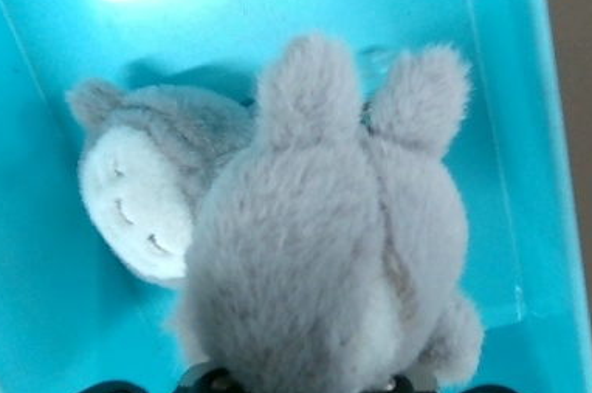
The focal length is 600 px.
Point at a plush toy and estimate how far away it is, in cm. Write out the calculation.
Position in the image: (158, 143)
Edges: (102, 234), (174, 86)
Size in pixels = sqrt((174 - 102)**2 + (234 - 86)**2) = 165 px
True size ~ 6.8 cm
Depth = focal length * true size / size in pixels = 600 * 6.8 / 165 = 24.7 cm
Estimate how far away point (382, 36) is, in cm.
28.9
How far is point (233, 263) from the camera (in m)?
0.121
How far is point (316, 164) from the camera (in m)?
0.125
